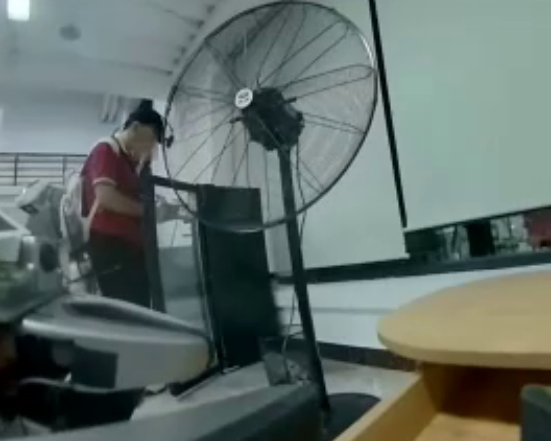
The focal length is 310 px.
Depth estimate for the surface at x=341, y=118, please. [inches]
34.3 in

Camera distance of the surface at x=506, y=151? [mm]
979 mm

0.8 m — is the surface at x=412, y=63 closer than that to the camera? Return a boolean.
false

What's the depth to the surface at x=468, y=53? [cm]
109.8 cm

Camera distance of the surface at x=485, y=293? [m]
0.459 m

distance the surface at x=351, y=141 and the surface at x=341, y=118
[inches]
3.3 in

